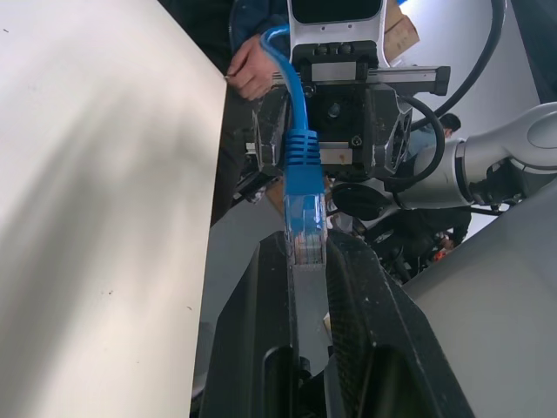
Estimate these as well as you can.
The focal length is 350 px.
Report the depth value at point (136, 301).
I'd say 21.7 cm.
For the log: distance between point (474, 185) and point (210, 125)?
Around 32.8 cm.
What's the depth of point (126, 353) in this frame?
Approximately 19.4 cm.
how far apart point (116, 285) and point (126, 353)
Estimated: 4.2 cm.
